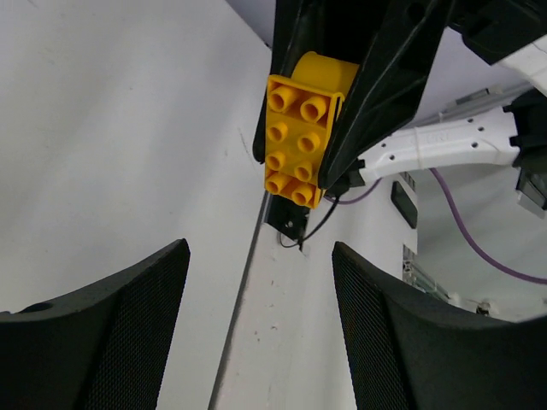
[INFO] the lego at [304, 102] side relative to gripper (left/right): Right.
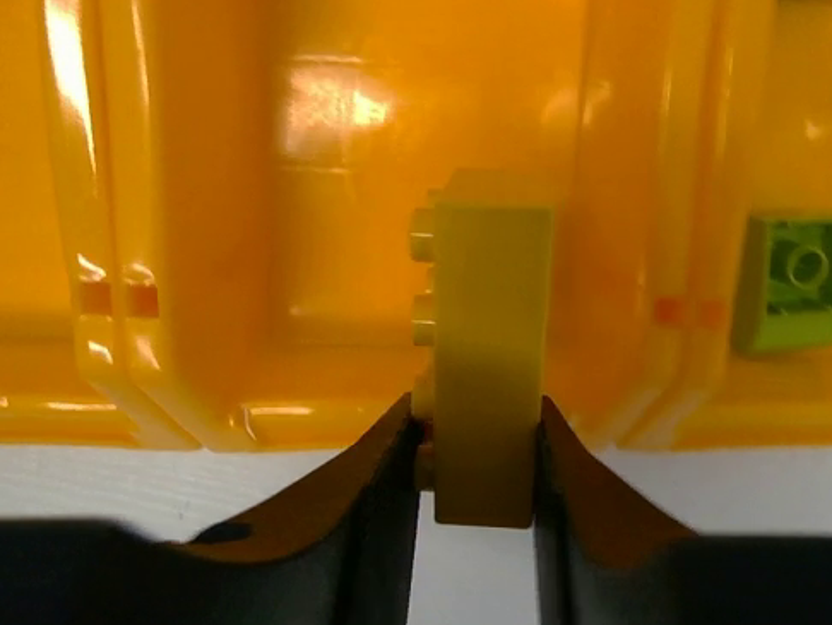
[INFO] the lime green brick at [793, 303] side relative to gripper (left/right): Right.
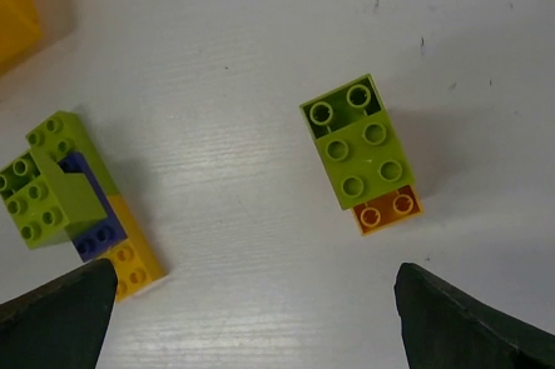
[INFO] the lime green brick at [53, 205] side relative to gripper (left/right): Left.
